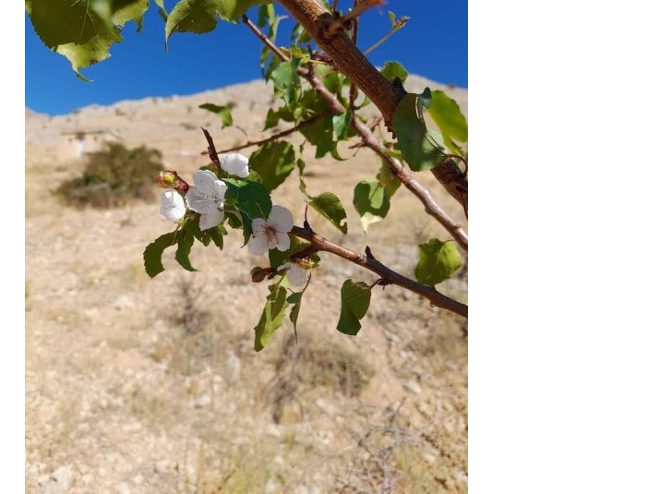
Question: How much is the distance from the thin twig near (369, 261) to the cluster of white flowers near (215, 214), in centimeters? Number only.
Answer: 12.3

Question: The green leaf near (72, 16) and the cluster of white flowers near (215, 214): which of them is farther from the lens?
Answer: cluster of white flowers

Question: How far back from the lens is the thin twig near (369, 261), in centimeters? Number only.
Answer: 41.8

